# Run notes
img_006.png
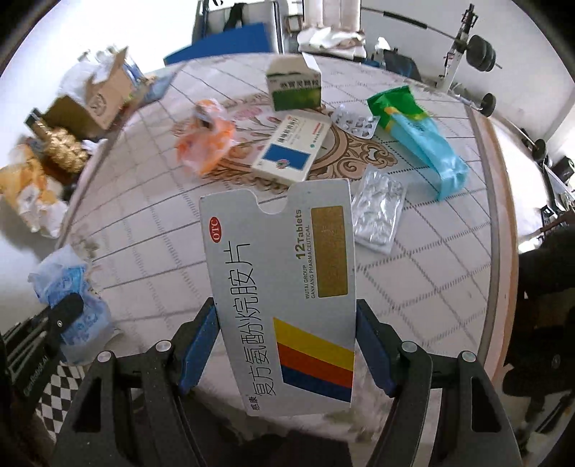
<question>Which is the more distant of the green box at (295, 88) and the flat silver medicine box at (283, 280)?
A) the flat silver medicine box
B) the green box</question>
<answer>B</answer>
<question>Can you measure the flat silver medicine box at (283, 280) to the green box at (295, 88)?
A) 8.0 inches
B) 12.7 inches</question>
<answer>B</answer>
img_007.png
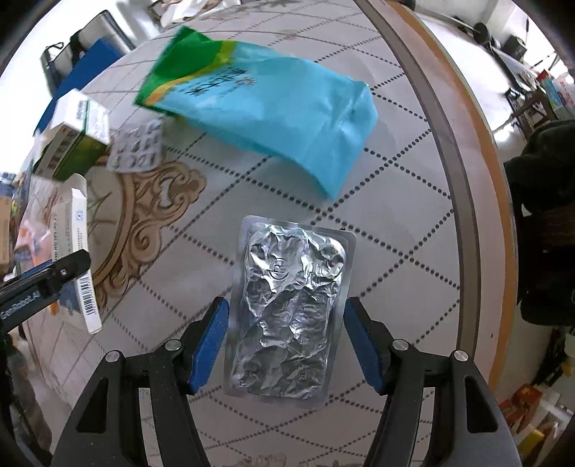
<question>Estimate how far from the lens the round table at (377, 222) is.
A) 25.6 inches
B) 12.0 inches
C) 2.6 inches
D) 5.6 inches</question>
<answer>D</answer>
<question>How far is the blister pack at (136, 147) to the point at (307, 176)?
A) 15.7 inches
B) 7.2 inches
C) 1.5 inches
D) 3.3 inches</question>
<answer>B</answer>
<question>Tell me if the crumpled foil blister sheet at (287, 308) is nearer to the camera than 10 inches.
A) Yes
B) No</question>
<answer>A</answer>
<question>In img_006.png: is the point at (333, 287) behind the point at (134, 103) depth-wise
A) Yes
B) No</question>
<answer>B</answer>
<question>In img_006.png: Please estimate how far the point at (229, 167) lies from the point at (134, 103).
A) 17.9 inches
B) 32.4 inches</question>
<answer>A</answer>
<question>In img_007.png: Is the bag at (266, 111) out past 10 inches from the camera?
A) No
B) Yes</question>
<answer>A</answer>
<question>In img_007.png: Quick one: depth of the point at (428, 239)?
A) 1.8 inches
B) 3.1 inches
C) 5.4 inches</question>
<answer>C</answer>
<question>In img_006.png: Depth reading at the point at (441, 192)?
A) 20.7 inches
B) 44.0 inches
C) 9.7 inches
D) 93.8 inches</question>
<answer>C</answer>
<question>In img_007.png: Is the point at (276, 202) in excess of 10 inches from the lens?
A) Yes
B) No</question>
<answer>B</answer>
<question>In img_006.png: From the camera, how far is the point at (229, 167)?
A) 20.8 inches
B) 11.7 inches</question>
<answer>B</answer>
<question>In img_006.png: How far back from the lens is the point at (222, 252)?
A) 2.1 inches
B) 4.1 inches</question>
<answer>B</answer>
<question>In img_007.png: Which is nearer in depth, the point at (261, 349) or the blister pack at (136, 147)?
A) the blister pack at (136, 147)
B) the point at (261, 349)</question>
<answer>B</answer>
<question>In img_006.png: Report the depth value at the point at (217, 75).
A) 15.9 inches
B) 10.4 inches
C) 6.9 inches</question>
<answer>A</answer>
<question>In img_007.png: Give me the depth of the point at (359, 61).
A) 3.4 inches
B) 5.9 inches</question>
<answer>B</answer>
